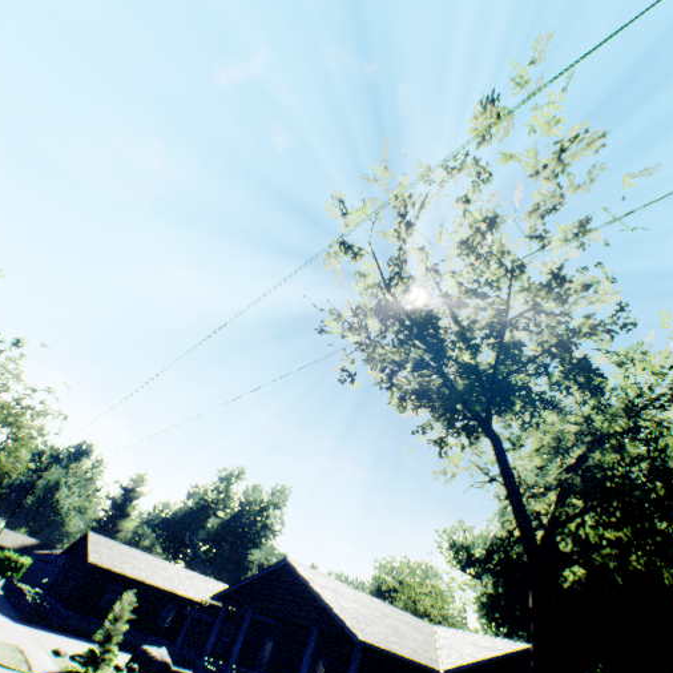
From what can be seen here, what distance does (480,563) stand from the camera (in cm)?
3491

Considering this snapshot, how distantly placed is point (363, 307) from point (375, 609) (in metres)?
13.3

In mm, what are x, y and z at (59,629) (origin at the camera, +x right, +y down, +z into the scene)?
(-18873, 20151, 27972)

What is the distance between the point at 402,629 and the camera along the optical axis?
17.1m

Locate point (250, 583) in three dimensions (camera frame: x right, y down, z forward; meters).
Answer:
(-4.08, 11.99, 19.73)

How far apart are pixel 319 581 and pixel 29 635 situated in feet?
62.0

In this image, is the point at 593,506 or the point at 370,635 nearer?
the point at 593,506

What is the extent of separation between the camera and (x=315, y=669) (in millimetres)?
22250

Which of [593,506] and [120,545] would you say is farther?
[120,545]

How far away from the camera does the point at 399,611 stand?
20.7 m

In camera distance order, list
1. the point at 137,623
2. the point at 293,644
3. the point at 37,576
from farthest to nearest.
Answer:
the point at 37,576 → the point at 137,623 → the point at 293,644

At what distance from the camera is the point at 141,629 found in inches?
1304

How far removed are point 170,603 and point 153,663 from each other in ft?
41.3

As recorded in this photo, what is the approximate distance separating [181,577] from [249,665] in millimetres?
17572

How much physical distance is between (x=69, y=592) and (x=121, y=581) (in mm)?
3738

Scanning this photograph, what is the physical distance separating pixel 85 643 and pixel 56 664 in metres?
11.1

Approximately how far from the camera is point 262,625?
981 inches

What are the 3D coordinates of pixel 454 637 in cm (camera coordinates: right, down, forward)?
(579, 1472, 1940)

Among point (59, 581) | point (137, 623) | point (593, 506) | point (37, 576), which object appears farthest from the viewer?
point (37, 576)

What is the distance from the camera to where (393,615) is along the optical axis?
61.9 feet

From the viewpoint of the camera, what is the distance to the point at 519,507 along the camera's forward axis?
11.8 metres

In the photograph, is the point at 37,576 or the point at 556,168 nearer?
the point at 556,168

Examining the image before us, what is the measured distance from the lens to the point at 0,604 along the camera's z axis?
99.6 ft
